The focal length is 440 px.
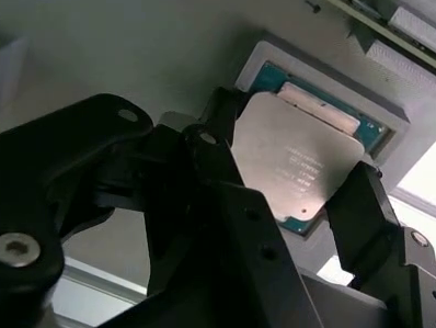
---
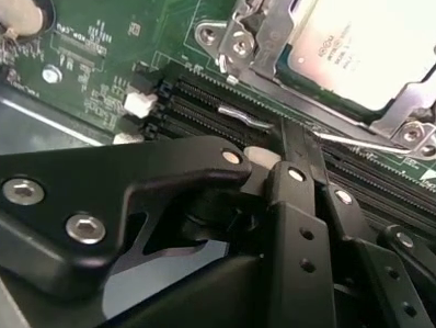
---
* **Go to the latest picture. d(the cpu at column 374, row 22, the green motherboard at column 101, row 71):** 10.7 cm
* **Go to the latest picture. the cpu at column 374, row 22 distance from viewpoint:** 13.3 cm
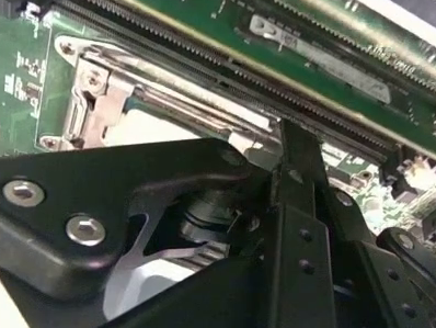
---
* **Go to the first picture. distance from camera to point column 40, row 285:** 6.3 cm
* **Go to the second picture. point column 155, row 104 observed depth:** 16.5 cm
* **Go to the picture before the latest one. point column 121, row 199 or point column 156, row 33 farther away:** point column 156, row 33
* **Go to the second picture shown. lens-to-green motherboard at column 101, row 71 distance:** 18.0 cm
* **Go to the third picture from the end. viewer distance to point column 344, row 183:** 14.9 cm
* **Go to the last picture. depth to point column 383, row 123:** 12.1 cm
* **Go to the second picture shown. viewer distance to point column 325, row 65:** 14.5 cm
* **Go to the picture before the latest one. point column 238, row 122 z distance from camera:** 17.3 cm
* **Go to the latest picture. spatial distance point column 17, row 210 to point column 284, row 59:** 7.8 cm
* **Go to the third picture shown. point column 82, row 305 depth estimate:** 7.5 cm
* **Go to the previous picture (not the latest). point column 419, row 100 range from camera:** 14.4 cm
